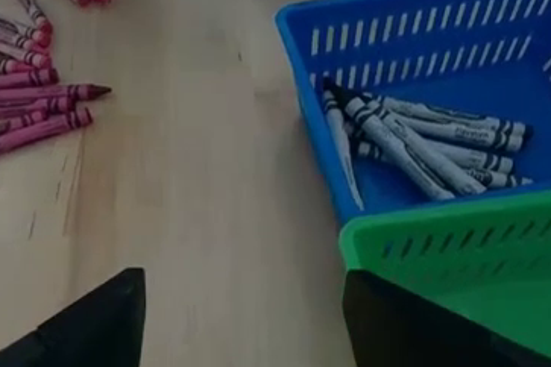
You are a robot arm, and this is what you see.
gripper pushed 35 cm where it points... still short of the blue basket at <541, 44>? no
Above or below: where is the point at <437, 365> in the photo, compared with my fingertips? below
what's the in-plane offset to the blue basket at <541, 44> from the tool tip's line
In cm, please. 15.8 cm to the right / 5.0 cm up
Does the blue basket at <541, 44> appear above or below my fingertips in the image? above
